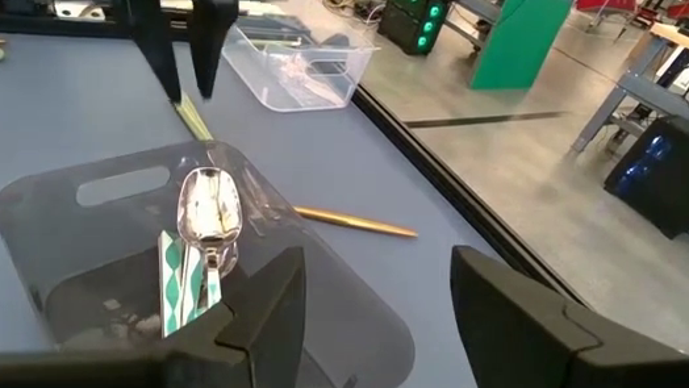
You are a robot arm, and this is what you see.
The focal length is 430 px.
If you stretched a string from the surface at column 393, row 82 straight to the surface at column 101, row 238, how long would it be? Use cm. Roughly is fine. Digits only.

293

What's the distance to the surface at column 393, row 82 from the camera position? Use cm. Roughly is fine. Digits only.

303

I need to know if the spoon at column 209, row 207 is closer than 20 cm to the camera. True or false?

False

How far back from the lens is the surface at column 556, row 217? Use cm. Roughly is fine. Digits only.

229

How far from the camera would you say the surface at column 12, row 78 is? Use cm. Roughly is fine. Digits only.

40

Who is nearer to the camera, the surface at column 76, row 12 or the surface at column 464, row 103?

surface at column 76, row 12

